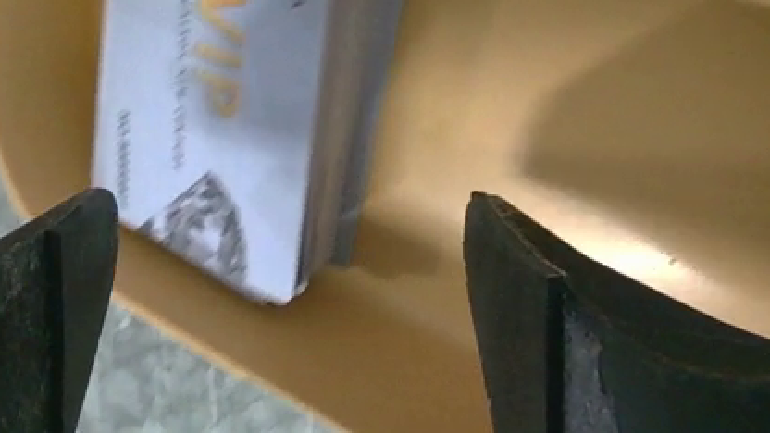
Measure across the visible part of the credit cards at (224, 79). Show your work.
Real size ~ 6.2 cm
Edges: (101, 53), (376, 112)
Size in pixels = sqrt((376 - 101)**2 + (112 - 53)**2) = 281 px
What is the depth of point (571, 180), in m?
0.160
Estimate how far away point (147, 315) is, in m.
0.175
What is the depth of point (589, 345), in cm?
8.1
